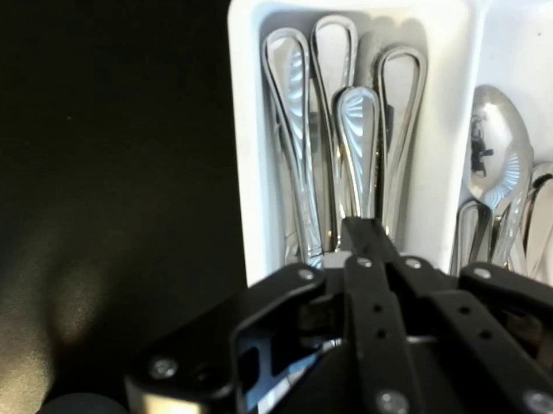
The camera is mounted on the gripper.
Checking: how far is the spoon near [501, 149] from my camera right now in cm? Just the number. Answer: 21.9
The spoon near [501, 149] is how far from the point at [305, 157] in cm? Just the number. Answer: 10.6
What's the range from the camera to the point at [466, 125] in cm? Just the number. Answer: 19.5
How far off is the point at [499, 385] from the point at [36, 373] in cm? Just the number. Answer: 28.7
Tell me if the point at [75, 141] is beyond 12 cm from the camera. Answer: Yes
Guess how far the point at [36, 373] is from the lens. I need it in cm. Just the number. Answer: 27.3
